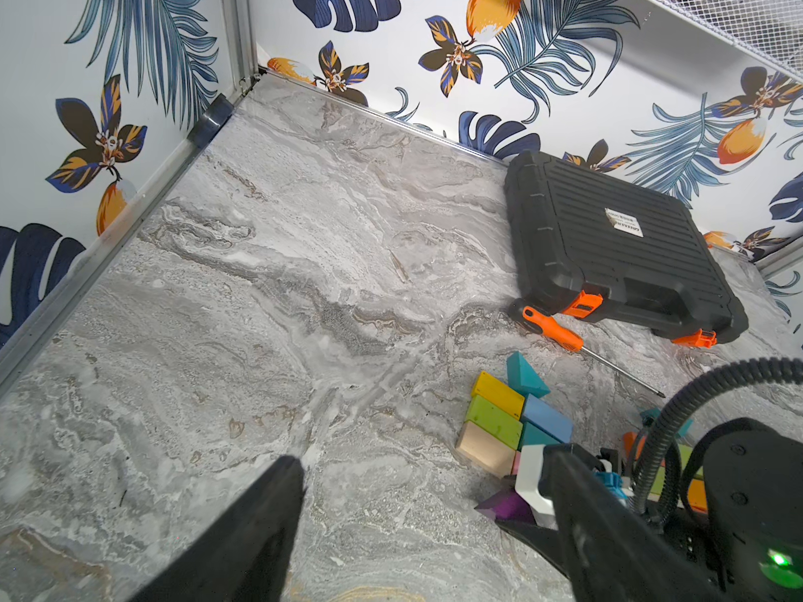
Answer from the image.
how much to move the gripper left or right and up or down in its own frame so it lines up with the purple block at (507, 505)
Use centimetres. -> right 7.4 and down 22.9
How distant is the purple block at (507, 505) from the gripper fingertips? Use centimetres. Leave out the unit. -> 27.4
